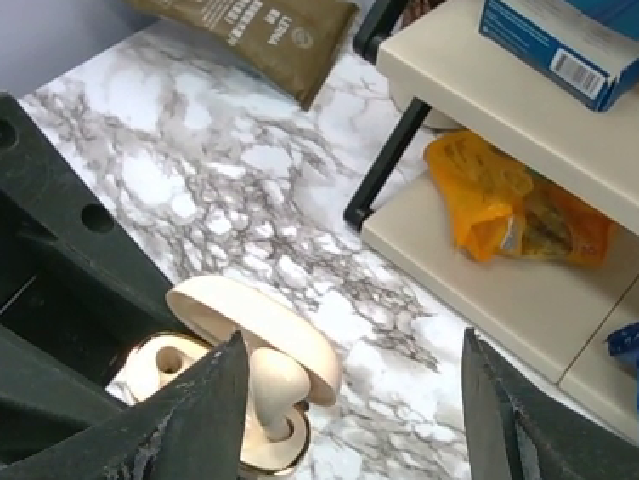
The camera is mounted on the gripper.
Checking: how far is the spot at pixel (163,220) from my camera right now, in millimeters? about 676 millimeters
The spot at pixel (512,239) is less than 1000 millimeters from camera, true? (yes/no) yes
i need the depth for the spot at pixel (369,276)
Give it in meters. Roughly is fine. about 0.64 meters
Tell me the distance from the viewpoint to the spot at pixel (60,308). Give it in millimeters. about 219 millimeters
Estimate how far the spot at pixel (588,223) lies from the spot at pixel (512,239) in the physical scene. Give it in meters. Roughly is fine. about 0.08 meters
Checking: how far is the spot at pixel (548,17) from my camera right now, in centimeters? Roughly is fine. about 45 centimeters
